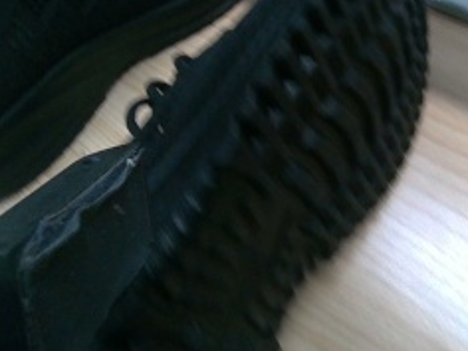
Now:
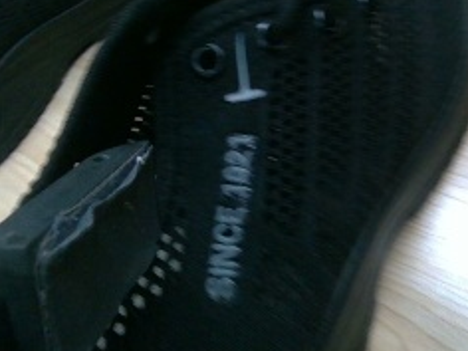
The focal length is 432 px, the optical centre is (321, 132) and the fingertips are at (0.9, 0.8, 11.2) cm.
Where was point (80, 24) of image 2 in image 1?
[137, 40]
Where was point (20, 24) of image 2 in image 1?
[78, 35]
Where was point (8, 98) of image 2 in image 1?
[49, 115]
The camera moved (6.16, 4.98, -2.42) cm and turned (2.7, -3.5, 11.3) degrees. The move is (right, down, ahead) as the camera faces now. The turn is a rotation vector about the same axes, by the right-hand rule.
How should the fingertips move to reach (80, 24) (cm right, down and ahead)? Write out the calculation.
Same point in image 1: (137, 40)
Lens distortion: small
With the camera's turn undone = (137, 40) rotated by (-2.7, 3.5, -11.3) degrees = (157, 97)
Parallax in x = 157 - 80 = 77 px
Pixels from centre = 157 - 321 = -164 px
Depth = (focal length · move right - pixels from centre · move ahead) / parallax = (432 · 6.16 - (-164) · (-2.42)) / 77 = (2661.12 - 396.88) / 77 = 2264.24 / 77 = 29.4 cm
Right of the camera ≈ -16.6 cm
Down from the camera ≈ -7.4 cm
From the fingertips = (right, down, depth) - fingertips = (-16.6, -7.4, 29.4) - (0.9, 0.8, 11.2) = (-17.5, -8.2, 18.2) cm
If I closed now, would that point be between the fingertips? no
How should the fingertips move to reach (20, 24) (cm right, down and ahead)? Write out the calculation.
Same point in image 1: (78, 35)
Lens distortion: small
With the camera's turn undone = (78, 35) rotated by (-2.7, 3.5, -11.3) degrees = (101, 104)
Parallax in x = 101 - 20 = 81 px
Pixels from centre = 101 - 321 = -220 px
Depth = (focal length · move right - pixels from centre · move ahead) / parallax = (432 · 6.16 - (-220) · (-2.42)) / 81 = (2661.12 - 532.4) / 81 = 2128.72 / 81 = 26.3 cm
Right of the camera ≈ -18.5 cm
Down from the camera ≈ -6.6 cm
From the fingertips = (right, down, depth) - fingertips = (-18.5, -6.6, 26.3) - (0.9, 0.8, 11.2) = (-19.4, -7.4, 15.1) cm
If I closed now, would that point be between the fingertips? no
